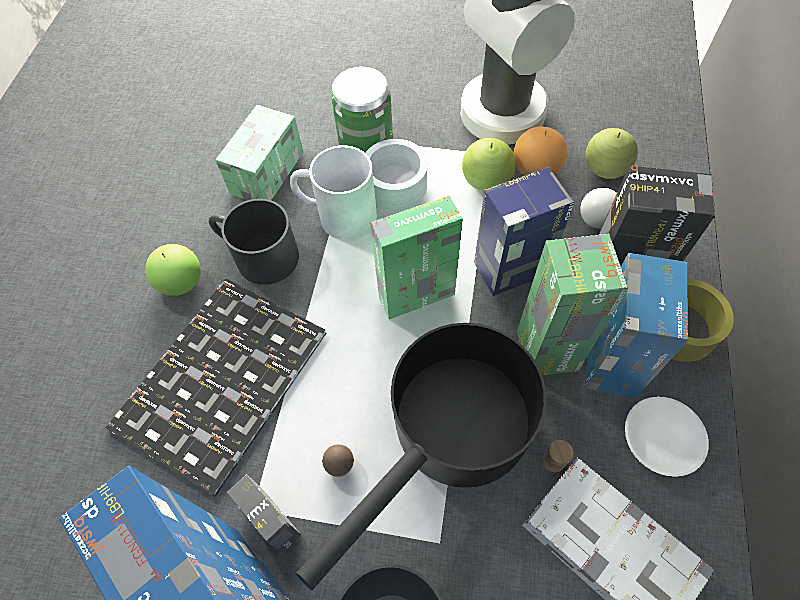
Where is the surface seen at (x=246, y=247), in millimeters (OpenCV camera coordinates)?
(-221, -76, 878)

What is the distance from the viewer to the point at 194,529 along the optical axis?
0.469 metres

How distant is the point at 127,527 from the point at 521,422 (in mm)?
473

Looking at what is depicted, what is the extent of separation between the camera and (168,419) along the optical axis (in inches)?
29.47

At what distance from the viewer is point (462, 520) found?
2.274 feet

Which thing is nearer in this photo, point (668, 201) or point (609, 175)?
point (668, 201)

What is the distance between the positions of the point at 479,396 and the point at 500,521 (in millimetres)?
148

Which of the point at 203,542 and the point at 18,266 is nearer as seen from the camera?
the point at 203,542

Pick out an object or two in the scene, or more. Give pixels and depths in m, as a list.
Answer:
- pot (454,417): 0.747 m

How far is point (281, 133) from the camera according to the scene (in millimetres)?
884

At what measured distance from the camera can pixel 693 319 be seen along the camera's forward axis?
2.651 ft

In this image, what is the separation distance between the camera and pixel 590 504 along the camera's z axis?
26.12 inches

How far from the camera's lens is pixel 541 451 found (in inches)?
28.69

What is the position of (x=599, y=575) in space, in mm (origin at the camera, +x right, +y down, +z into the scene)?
(206, 284, 629)

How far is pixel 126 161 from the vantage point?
0.969 metres

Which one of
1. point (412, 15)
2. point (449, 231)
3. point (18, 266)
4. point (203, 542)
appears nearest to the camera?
point (203, 542)

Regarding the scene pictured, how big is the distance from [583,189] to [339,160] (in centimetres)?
36.8

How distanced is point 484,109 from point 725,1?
70.97 inches
